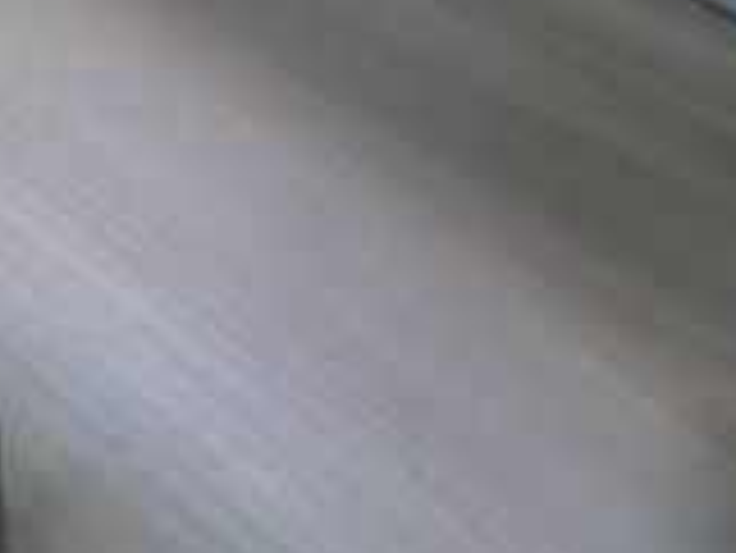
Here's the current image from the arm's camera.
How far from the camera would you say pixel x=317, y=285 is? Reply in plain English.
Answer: Pixel x=317, y=285 sits 11.4 centimeters from the camera.
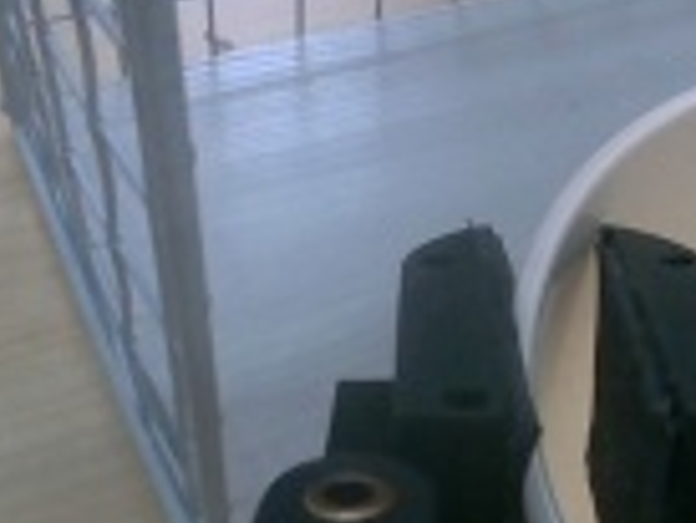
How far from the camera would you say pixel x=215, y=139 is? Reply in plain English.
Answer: Pixel x=215, y=139 sits 28.3 centimeters from the camera.
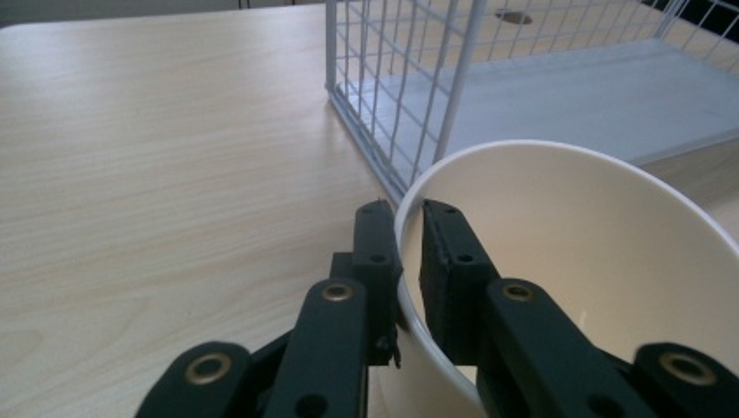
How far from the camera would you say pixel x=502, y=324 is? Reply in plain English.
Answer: Pixel x=502, y=324 sits 6.4 centimeters from the camera.
